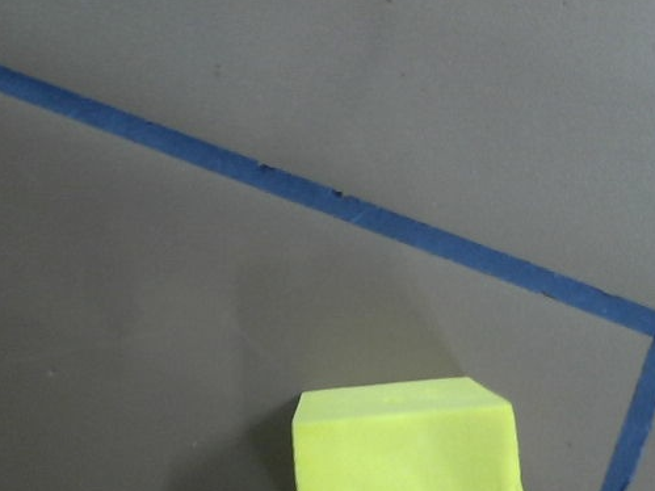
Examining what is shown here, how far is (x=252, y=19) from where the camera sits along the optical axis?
240mm

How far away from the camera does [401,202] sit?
23.3 centimetres

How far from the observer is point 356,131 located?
0.773 ft

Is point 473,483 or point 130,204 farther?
point 130,204

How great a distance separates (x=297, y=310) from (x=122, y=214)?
76 mm

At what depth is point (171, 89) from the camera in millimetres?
238

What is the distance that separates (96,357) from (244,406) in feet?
0.193

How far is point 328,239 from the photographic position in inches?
9.13

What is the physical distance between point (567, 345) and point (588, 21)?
4.93 inches

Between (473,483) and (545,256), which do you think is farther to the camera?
(545,256)

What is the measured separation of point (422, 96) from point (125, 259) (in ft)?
0.423

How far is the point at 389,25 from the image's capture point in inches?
9.42

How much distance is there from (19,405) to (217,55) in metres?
0.152

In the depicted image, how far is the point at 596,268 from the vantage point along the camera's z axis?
22.9cm

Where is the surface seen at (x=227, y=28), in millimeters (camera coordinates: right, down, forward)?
(-39, -84, 240)

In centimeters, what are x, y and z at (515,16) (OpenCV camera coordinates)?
(7.3, -8.9, 23.9)

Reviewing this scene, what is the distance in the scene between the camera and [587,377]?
0.740 ft

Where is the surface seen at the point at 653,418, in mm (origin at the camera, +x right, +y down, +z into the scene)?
(121, 64, 224)

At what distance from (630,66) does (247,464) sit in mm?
210

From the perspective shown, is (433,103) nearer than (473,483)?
No

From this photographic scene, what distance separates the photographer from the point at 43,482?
0.225 meters
